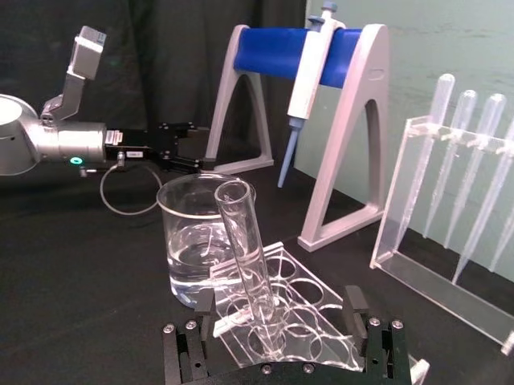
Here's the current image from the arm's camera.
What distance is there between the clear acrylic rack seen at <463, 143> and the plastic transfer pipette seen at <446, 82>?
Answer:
2.3 inches.
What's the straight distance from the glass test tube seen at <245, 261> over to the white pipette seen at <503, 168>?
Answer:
9.8 inches.
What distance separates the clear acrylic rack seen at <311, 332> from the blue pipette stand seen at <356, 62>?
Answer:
11.5 inches.
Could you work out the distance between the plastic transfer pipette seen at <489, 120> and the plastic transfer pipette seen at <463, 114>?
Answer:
0.9 inches.
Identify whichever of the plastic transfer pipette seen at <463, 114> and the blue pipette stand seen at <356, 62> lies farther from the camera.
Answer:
The blue pipette stand.
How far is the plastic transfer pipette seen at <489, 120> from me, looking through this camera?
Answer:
10.7 inches.
